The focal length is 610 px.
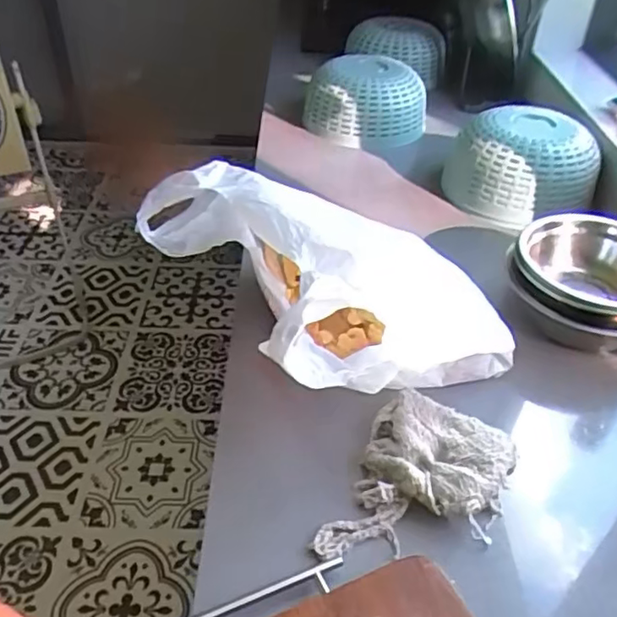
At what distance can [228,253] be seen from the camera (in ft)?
7.406

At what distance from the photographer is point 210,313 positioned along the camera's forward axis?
6.474 ft

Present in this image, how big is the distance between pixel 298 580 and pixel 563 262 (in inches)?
21.11

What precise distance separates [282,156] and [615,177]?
0.574 meters

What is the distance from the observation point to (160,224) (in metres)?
0.672

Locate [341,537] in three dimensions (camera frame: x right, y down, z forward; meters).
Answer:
(0.029, 0.203, 0.541)

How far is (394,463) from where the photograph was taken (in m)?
0.575

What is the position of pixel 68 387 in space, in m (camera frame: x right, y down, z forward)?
(-0.692, 0.227, 1.756)

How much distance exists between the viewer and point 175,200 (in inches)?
25.68

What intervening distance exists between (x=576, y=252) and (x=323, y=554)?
520mm

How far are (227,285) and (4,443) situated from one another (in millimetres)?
843

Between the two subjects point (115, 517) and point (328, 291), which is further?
point (115, 517)

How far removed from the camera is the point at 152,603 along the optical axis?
50.98 inches

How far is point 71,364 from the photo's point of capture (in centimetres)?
181.2

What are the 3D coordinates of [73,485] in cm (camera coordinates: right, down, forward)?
(-57.6, 43.5, 150.0)

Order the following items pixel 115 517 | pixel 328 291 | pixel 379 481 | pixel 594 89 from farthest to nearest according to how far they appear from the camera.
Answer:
pixel 115 517 > pixel 594 89 > pixel 379 481 > pixel 328 291

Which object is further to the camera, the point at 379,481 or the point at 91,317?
the point at 91,317

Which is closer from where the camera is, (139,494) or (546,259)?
(546,259)

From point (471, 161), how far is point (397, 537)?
59.5 cm

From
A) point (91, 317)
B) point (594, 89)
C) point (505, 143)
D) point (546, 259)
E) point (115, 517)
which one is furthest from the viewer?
point (91, 317)

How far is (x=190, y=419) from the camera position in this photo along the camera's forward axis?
166.2 cm

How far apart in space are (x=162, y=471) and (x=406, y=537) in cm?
110.8

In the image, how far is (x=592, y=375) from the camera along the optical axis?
2.426 ft
